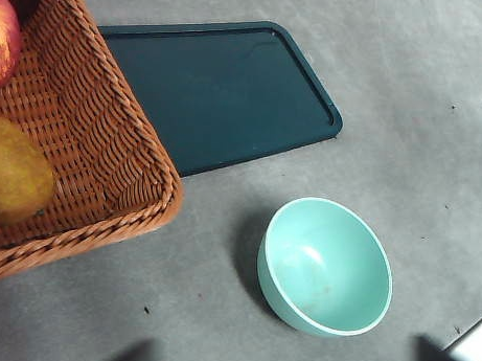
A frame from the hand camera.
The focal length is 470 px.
**Question:** Does the gripper lie to the left of the plate at (220, 88)?
**Answer:** no

**Question:** The mint-green bowl at (325, 266): which way does the plate at (220, 88) have to move to get there, right or left?
**Answer:** right

**Question:** From the camera's view, is the wicker basket at (99, 150) to the right of my hand?
**Answer:** no

